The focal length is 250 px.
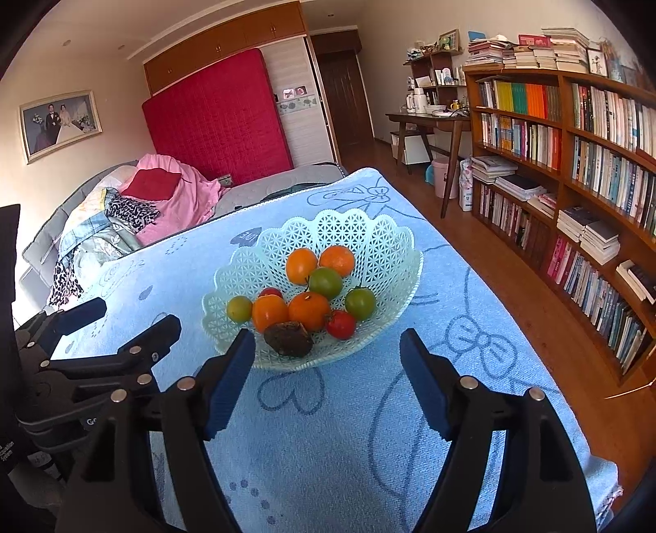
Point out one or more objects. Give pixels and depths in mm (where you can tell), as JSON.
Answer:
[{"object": "pale green lattice basket", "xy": [381, 238], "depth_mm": 274}, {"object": "blue towel-covered table", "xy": [471, 311], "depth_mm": 213}, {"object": "bookcase", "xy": [581, 172]}]

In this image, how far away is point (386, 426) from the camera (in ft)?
0.495

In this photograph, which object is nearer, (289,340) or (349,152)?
(289,340)

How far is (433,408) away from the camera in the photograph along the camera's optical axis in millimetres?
72

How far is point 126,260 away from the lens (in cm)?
51.6

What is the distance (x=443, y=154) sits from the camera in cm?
219.8

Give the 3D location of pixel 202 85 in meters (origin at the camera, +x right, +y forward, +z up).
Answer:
(-1.516, 2.241, 2.276)

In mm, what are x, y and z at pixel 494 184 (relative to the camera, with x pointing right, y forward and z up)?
(1098, 1299, 550)

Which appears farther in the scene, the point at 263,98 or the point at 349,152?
the point at 349,152

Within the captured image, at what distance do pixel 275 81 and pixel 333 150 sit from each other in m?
1.275

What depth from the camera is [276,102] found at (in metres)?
2.757

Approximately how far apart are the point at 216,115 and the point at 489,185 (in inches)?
117.55

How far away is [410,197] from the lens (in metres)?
2.137

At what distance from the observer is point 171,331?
13.3 cm

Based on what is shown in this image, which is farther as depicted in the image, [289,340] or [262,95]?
[262,95]

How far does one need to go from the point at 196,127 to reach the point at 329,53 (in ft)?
11.247

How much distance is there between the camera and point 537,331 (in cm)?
80.5

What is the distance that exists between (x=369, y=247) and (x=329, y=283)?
0.072 m
